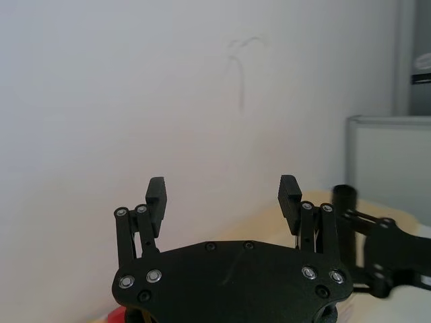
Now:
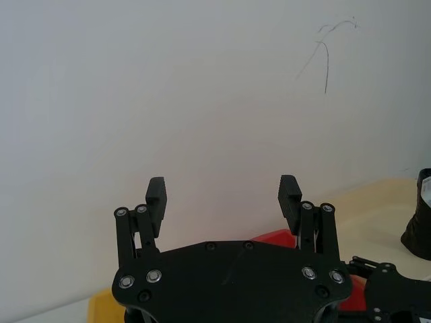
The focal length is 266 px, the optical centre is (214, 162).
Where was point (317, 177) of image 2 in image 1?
[243, 196]
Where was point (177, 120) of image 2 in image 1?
[73, 141]
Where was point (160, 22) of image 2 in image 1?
[42, 18]
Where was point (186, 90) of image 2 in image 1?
[84, 104]
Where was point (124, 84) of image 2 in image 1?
out of view
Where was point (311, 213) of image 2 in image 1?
on the gripper
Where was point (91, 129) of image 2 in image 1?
out of view
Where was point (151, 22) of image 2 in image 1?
[28, 16]
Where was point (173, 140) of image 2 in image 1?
[69, 165]
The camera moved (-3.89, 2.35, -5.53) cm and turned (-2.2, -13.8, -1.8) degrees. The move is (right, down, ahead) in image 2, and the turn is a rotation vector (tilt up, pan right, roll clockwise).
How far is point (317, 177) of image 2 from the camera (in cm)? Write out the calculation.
Match in image 1: (243, 196)
Lens distortion: small
Without the rotation = (243, 196) rotated by (2.2, 13.8, 1.8) degrees = (310, 189)
Disparity in y = 189 − 177 = 12 px
Pixels from centre = 189 − 162 = 27 px
Depth = (focal length × move down − pixels from centre × move ahead) ÷ disparity = (266 × 2.35 − 27 × (-5.53)) ÷ 12 = (625.1 − (-149.31)) ÷ 12 = 774.41 ÷ 12 = 64.5 cm
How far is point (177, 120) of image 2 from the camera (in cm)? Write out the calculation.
Match in image 1: (73, 141)
Lens distortion: small
Without the rotation = (73, 141) rotated by (2.2, 13.8, 1.8) degrees = (147, 130)
Disparity in x = 147 − 177 = -30 px
Pixels from centre = 147 − 214 = -67 px
Depth = (focal length × move right − pixels from centre × move ahead) ÷ disparity = (266 × (-3.89) − (-67) × (-5.53)) ÷ (-30) = (-1034.74 − 370.51) ÷ (-30) = -1405.25 ÷ (-30) = 46.8 cm
